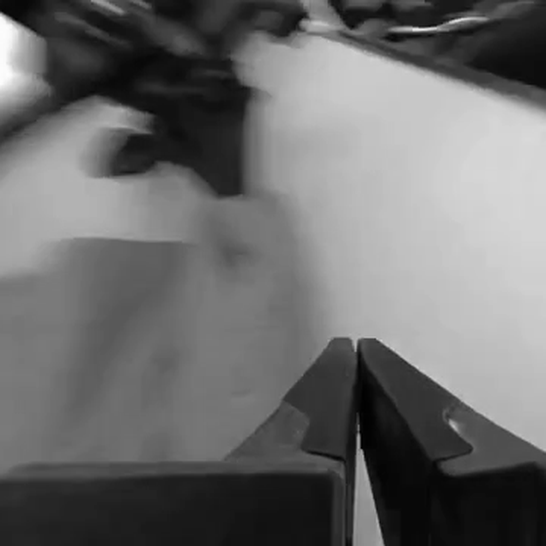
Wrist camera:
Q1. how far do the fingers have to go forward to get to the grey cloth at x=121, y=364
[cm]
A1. 14.1

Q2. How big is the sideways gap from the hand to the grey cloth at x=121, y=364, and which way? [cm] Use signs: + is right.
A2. -11.3

